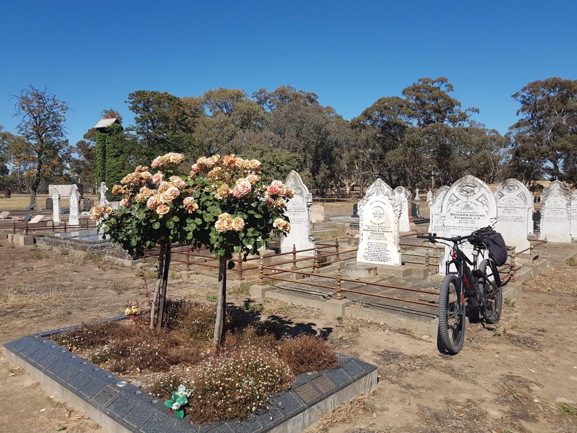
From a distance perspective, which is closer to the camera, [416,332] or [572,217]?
[416,332]

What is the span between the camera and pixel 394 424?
13.6ft

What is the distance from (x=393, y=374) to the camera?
17.6 feet

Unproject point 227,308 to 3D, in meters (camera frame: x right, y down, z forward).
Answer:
(-1.30, 1.97, 8.46)

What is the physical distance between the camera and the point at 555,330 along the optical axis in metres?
7.17

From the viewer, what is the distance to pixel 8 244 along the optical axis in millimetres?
18672

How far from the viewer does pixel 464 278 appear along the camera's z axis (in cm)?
613

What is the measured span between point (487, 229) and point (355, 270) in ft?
14.4

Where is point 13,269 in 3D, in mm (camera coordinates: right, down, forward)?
(-9119, 1764, 13031)

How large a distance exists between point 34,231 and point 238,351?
22.1 meters

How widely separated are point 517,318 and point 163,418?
7092 millimetres

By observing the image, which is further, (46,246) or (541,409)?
(46,246)

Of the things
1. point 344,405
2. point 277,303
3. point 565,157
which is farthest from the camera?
point 565,157

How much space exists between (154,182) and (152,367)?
2.31 metres

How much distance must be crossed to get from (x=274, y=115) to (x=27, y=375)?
1907 inches

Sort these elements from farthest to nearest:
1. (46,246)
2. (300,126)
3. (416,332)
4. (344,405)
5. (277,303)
(300,126), (46,246), (277,303), (416,332), (344,405)

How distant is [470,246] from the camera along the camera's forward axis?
10.5 m

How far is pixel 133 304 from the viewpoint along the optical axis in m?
8.96

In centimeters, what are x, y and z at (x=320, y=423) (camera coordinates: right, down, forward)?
(33, 216, 412)

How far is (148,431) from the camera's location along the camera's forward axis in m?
3.46

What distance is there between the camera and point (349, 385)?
452 cm

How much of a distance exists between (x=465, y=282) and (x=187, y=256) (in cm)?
841

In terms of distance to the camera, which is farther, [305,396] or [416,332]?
[416,332]
